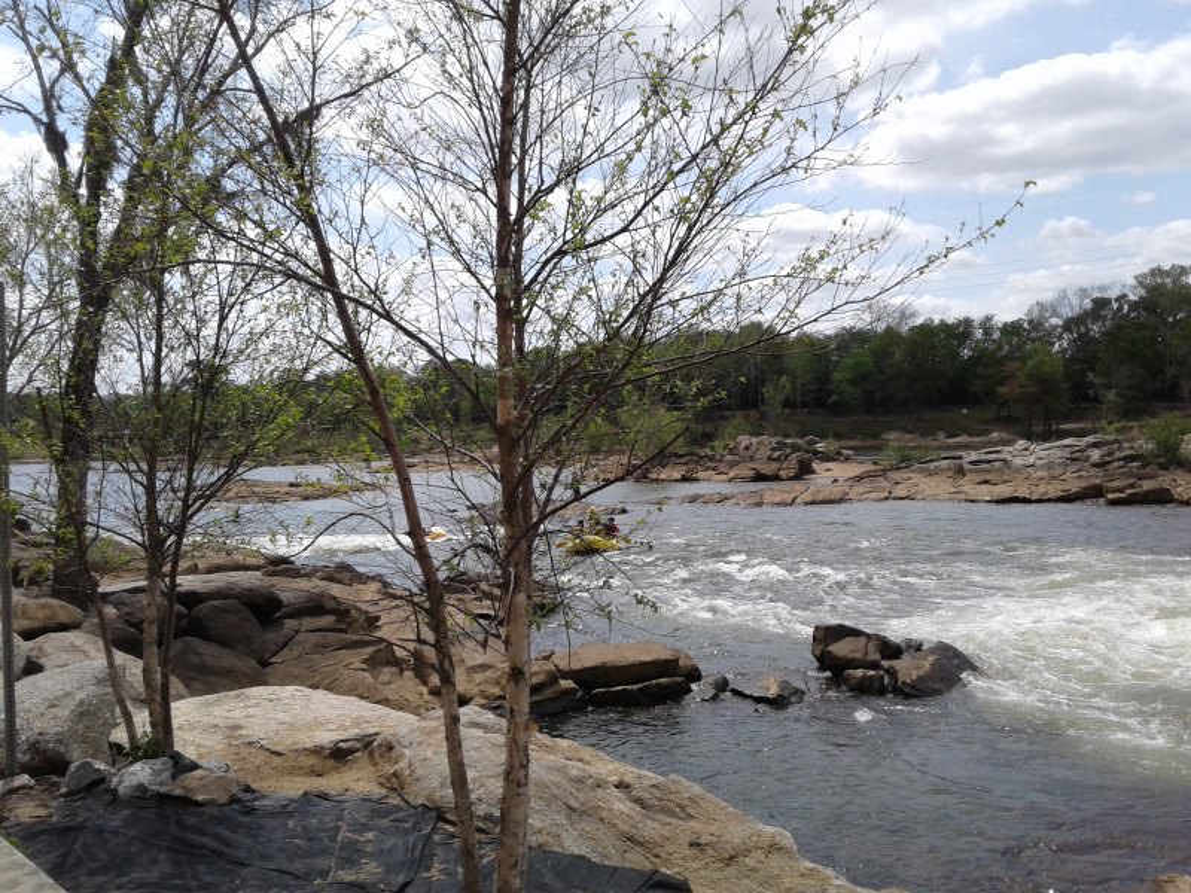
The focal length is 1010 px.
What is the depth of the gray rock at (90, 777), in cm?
621.5
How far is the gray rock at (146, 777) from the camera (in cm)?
610.5
